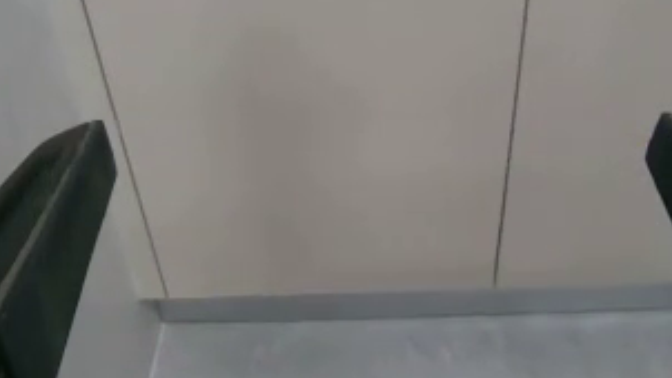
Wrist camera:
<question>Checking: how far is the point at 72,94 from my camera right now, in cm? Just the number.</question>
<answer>70.7</answer>
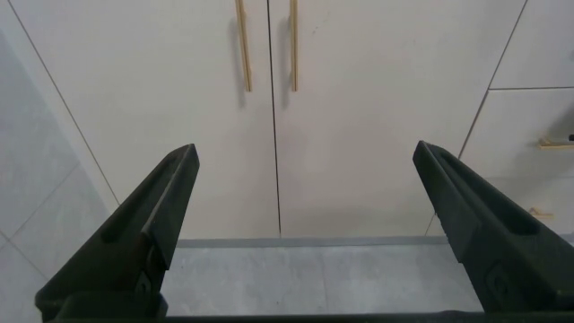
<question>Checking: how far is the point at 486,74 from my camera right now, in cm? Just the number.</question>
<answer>51.7</answer>
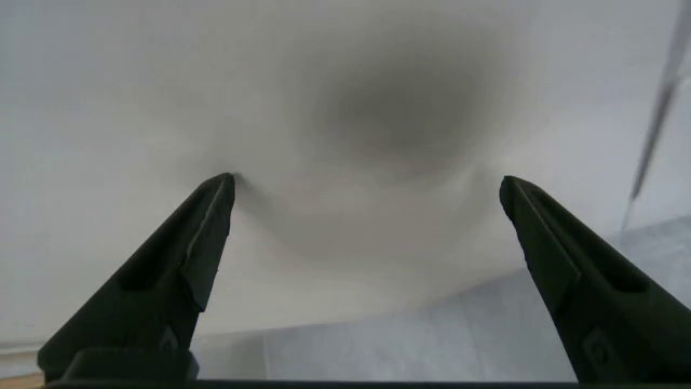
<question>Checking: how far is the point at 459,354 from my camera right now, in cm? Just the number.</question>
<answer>67.3</answer>
